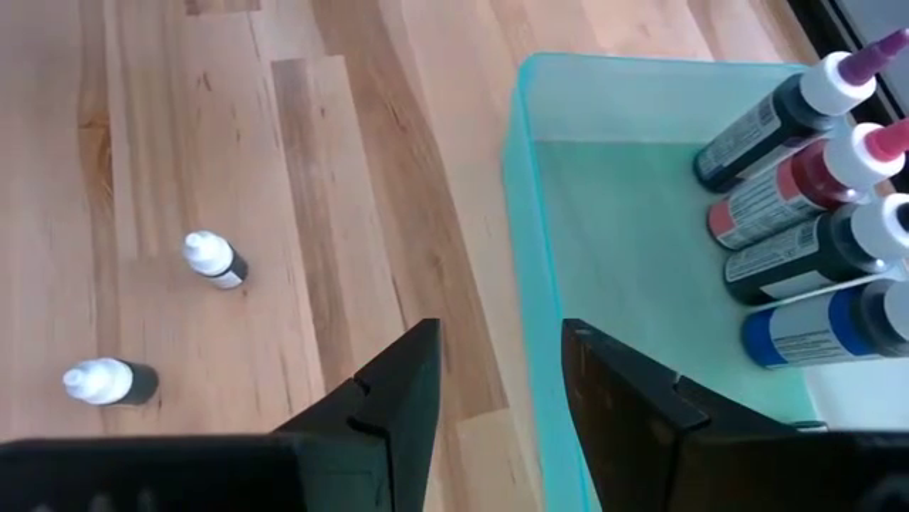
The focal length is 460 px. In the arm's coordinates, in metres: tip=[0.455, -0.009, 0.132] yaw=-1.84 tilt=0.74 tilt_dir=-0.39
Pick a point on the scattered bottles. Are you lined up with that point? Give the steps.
Scattered bottles: at (215, 259)
Spot straight below the gripper: (451, 390)
Offset right in the image ≈ -0.111 m
Offset up in the image ≈ 0.051 m
Image right, in the arm's axes = (cos(yaw), sin(yaw)) = (cos(-1.84), sin(-1.84)) = (-0.266, -0.964)
Image up, in the arm's axes = (-sin(yaw), cos(yaw)) = (0.964, -0.266)
Move = offset right × image right + offset up × image up = -0.111 × (-0.266, -0.964) + 0.051 × (0.964, -0.266) = (0.079, 0.093) m
Target = tip + move = (0.455, -0.009) + (0.079, 0.093) = (0.534, 0.084) m
Distance to move = √(0.079² + 0.093²) = 0.122 m
Lined up (within 0.02 m)? 0.122 ≥ 0.02, so no
